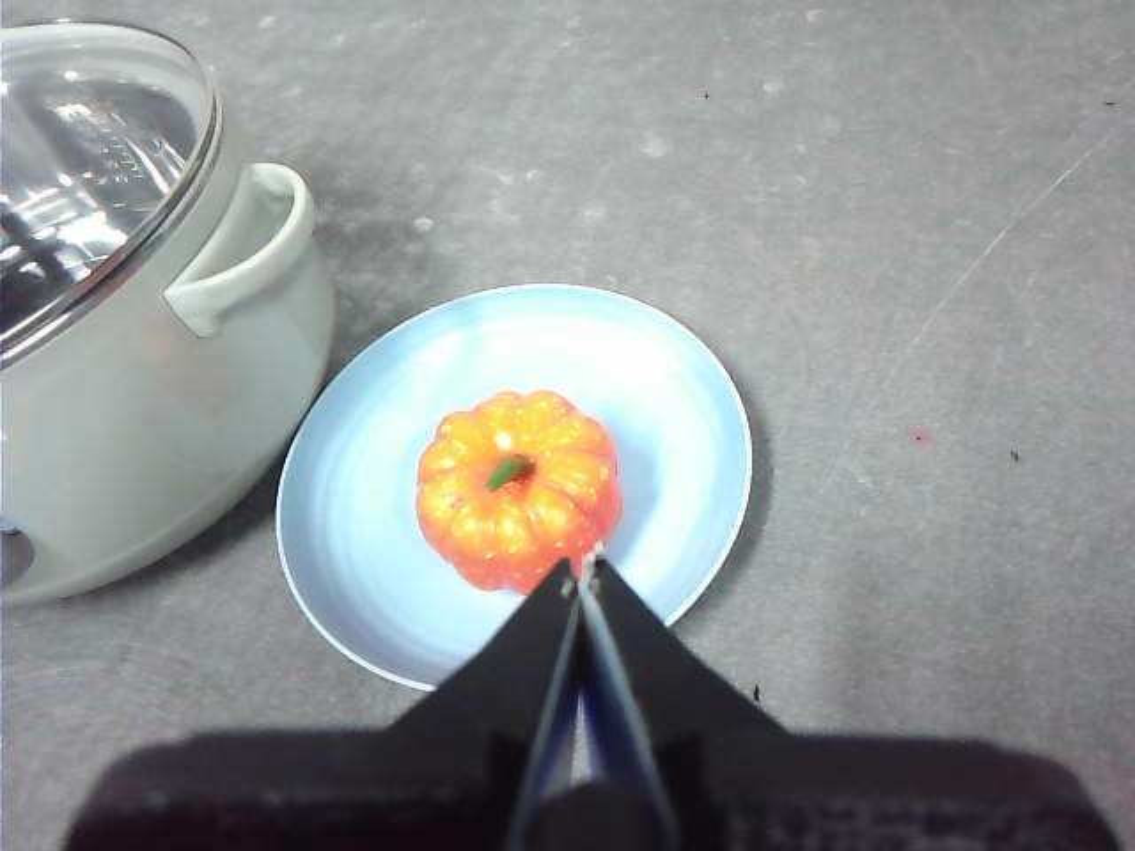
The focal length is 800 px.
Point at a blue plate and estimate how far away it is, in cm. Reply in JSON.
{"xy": [367, 580], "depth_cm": 33.3}
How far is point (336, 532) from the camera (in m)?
0.35
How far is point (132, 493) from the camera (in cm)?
30.0
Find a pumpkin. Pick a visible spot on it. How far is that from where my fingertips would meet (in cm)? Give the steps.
Where the fingertips would meet: at (580, 577), depth: about 13.4 cm
Pumpkin: at (518, 470), depth: about 28.6 cm
Forward = object depth - fingertip depth = 28.6 - 13.4 = 15.2 cm
Right of the fingertips: about -2.2 cm
Down from the fingertips: about -0.9 cm
Distance = sqrt(forward^2 + right^2 + down^2) = sqrt(15.2^2 + (-2.2)^2 + (-0.9)^2) = 15.4 cm
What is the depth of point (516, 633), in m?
0.10
